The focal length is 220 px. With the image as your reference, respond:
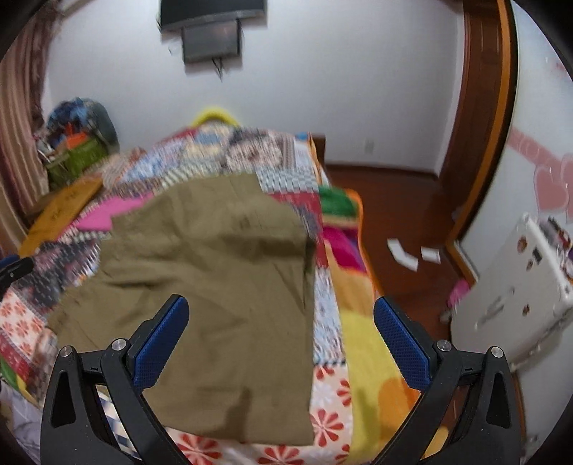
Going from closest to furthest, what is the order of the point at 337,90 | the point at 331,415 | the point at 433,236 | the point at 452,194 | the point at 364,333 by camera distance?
the point at 331,415
the point at 364,333
the point at 433,236
the point at 337,90
the point at 452,194

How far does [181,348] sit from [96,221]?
0.49 m

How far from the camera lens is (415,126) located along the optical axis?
59.73 inches

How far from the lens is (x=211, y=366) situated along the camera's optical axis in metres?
0.19

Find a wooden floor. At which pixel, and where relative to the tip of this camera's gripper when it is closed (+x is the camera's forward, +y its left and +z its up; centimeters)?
[405, 221], offset (116.9, -82.5, 13.6)

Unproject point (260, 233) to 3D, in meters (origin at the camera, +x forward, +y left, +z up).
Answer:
(0.323, 0.029, 0.006)

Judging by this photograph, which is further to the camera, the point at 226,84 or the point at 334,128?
the point at 334,128

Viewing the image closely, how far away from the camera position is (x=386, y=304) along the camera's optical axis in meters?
0.10

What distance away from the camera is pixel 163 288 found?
242 millimetres

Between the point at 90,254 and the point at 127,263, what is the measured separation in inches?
6.94

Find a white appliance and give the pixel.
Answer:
[512,293]

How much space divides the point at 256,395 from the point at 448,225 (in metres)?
1.67

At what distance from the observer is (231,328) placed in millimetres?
235

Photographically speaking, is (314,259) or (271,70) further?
(271,70)

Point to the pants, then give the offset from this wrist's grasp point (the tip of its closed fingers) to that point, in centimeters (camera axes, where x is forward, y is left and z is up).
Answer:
(218, 286), offset (16.2, 8.6, -3.1)

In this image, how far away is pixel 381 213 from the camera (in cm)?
136.2

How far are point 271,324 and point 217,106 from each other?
62.94 inches

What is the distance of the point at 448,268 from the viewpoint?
97.6 centimetres

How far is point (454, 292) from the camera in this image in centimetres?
81.7

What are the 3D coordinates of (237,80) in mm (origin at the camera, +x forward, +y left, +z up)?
(1246, 300, 1099)
